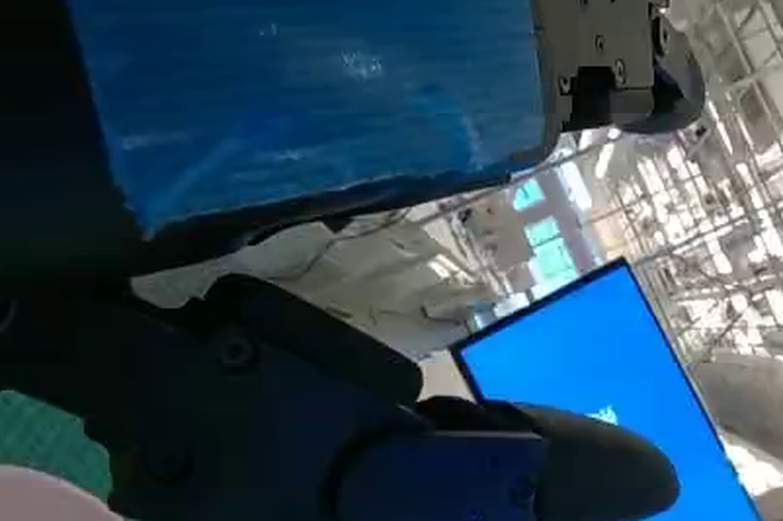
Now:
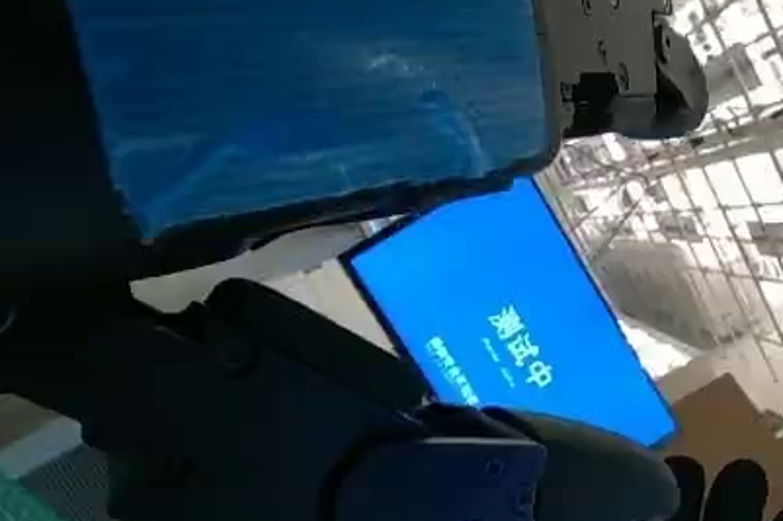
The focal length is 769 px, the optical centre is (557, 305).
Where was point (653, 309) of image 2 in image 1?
[753, 425]
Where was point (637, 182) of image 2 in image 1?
[742, 295]
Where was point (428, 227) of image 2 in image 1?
[533, 325]
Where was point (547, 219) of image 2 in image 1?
[650, 324]
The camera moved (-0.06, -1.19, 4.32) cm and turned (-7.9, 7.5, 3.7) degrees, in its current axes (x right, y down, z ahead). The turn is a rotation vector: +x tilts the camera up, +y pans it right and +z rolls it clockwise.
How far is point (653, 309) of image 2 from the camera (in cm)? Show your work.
In image 1: (753, 425)
Lens distortion: small
Without the rotation = (753, 425) rotated by (7.9, -7.5, -3.7) degrees = (651, 307)
Shift in x = 651 − 653 = -2 px, too small to triangulate
Depth ≈ 598.4 cm
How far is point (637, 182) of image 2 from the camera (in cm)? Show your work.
In image 1: (742, 295)
Lens distortion: small
Without the rotation = (742, 295) rotated by (7.9, -7.5, -3.7) degrees = (635, 181)
Shift in x = 635 − 637 = -2 px, too small to triangulate
Depth ≈ 582.8 cm
